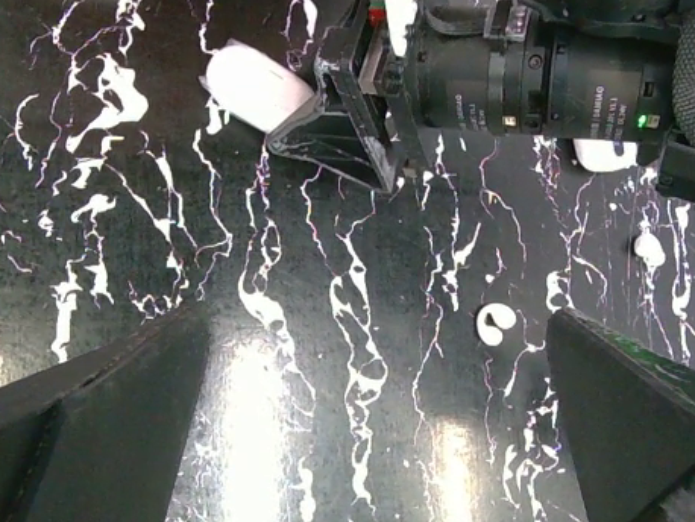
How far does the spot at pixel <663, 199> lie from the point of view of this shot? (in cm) ~47.8 centimeters.
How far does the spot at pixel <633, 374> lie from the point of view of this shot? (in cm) ~9.6 centimeters.
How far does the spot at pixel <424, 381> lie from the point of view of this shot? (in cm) ~37.3 centimeters.
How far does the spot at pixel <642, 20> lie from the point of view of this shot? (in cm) ~19.9 centimeters.
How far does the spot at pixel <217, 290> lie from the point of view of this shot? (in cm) ~33.3 centimeters.
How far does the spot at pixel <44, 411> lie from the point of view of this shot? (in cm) ~8.1 centimeters.
